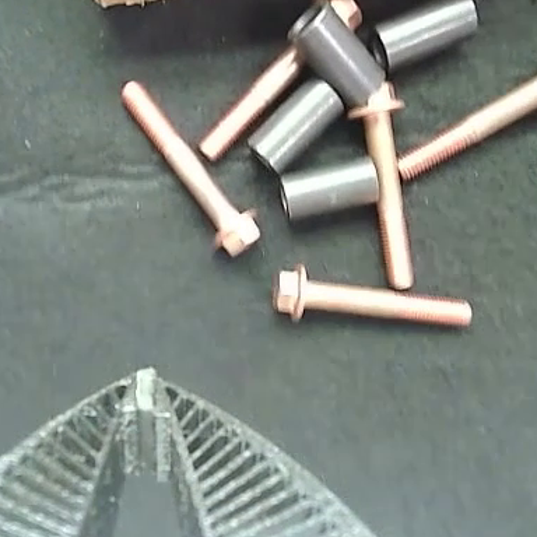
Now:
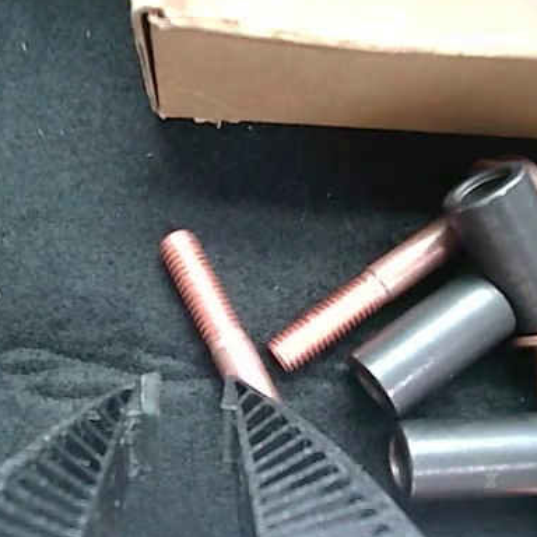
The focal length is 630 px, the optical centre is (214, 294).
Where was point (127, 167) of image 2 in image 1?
[89, 45]
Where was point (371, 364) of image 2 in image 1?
[257, 147]
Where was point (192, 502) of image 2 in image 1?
[171, 247]
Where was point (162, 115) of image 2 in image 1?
[104, 4]
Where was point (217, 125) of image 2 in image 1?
[141, 4]
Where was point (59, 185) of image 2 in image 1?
[48, 66]
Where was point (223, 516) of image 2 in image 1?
[190, 252]
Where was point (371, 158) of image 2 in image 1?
[248, 6]
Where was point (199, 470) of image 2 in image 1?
[172, 229]
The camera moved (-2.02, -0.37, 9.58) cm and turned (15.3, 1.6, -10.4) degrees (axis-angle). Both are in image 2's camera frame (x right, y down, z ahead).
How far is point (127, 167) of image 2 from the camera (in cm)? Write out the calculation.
Same point in image 1: (89, 45)
Lens distortion: small
Without the rotation = (89, 45) rotated by (-15.3, -1.6, 10.4) degrees = (109, 205)
Disparity in y = 205 - 167 = 38 px
Pixels from centre = 205 - 294 = -89 px
Depth = (focal length * move down - pixels from centre * move ahead) / disparity = (630 * (-0.37) - (-89) * 9.58) / 38 = (-233.1 - (-852.62)) / 38 = 619.52 / 38 = 16.3 cm
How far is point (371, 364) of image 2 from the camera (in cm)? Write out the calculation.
Same point in image 1: (257, 147)
Lens distortion: small
Without the rotation = (257, 147) rotated by (-15.3, -1.6, 10.4) degrees = (249, 325)
Disparity in x = 249 - 371 = -122 px
Pixels from centre = 249 - 214 = 35 px
Depth = (focal length * move right - pixels from centre * move ahead) / disparity = (630 * (-2.02) - 35 * 9.58) / (-122) = (-1272.6 - 335.3) / (-122) = -1607.9 / (-122) = 13.2 cm
